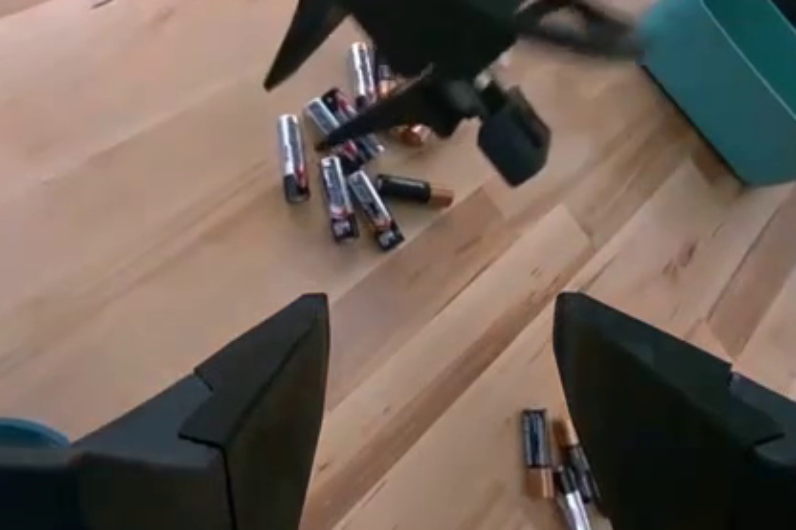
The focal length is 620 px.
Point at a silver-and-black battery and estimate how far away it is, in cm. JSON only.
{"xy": [295, 173], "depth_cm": 34.8}
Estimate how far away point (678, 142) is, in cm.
50.9
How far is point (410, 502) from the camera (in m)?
0.328
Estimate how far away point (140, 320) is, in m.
0.301
